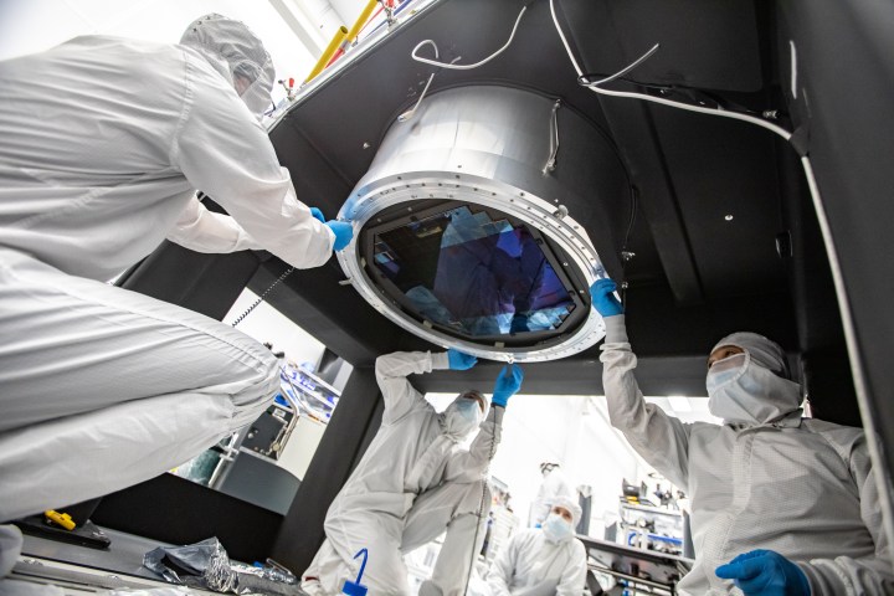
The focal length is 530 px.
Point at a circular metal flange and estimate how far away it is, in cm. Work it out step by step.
Location: (487, 199)
Edge pixels: (345, 204), (601, 318)
Apparent span = sqrt((601 - 345)**2 + (318 - 204)**2) = 280 px
True span ~ 77.6 cm
Depth = focal length * true span / apparent span = 530 * 77.6 / 280 = 146.9 cm
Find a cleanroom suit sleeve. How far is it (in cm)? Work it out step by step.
Location: (243, 170)
Edge pixels: (186, 56), (311, 265)
Apparent span = sqrt((311 - 186)**2 + (265 - 56)**2) = 244 px
True span ~ 50.6 cm
Depth = focal length * true span / apparent span = 530 * 50.6 / 244 = 109.9 cm
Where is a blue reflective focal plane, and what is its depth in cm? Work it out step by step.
Location: (473, 273)
Edge pixels: (374, 241), (573, 306)
Apparent span = sqrt((573 - 374)**2 + (306 - 241)**2) = 209 px
True span ~ 68.1 cm
Depth = focal length * true span / apparent span = 530 * 68.1 / 209 = 172.7 cm
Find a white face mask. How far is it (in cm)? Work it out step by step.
Location: (749, 391)
Edge pixels: (705, 381), (800, 404)
Apparent span = sqrt((800 - 705)**2 + (404 - 381)**2) = 98 px
True span ~ 26.1 cm
Depth = focal length * true span / apparent span = 530 * 26.1 / 98 = 141.2 cm
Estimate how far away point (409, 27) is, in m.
1.525
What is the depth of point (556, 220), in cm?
140.9
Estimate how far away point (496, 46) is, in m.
1.543
